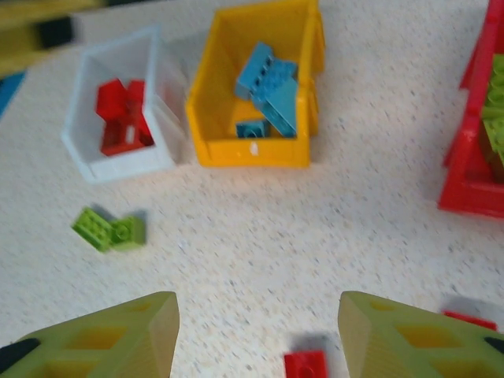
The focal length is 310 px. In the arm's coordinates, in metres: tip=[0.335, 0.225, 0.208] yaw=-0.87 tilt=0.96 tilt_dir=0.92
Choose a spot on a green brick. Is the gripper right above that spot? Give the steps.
Green brick: at (95, 230)
Where the gripper would land: (326, 333)
Gap right in the picture ≈ -0.259 m
Gap up in the picture ≈ 0.116 m
Picture right, in the arm's axes = (cos(yaw), sin(yaw)) = (cos(-0.87), sin(-0.87)) = (0.645, -0.764)
Picture up, in the arm's axes = (-sin(yaw), cos(yaw)) = (0.764, 0.645)
Move = gap right × picture right + gap up × picture up = -0.259 × (0.645, -0.764) + 0.116 × (0.764, 0.645) = (-0.078, 0.273) m
Target = tip + move = (0.335, 0.225) + (-0.078, 0.273) = (0.257, 0.498) m
Length of the move = √((-0.078)² + 0.273²) = 0.284 m
Lined up (within 0.02 m)? 0.284 ≥ 0.02, so no
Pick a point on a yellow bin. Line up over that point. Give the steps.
Yellow bin: at (287, 25)
Where the gripper would land: (326, 333)
Gap right in the picture ≈ -0.001 m
Gap up in the picture ≈ 0.314 m
Picture right, in the arm's axes = (cos(yaw), sin(yaw)) = (cos(-0.87), sin(-0.87)) = (0.645, -0.764)
Picture up, in the arm's axes = (-sin(yaw), cos(yaw)) = (0.764, 0.645)
Move = gap right × picture right + gap up × picture up = -0.001 × (0.645, -0.764) + 0.314 × (0.764, 0.645) = (0.239, 0.203) m
Target = tip + move = (0.335, 0.225) + (0.239, 0.203) = (0.574, 0.428) m
Length of the move = √(0.239² + 0.203²) = 0.314 m
Lined up already (within 0.02 m)? 0.314 ≥ 0.02, so no
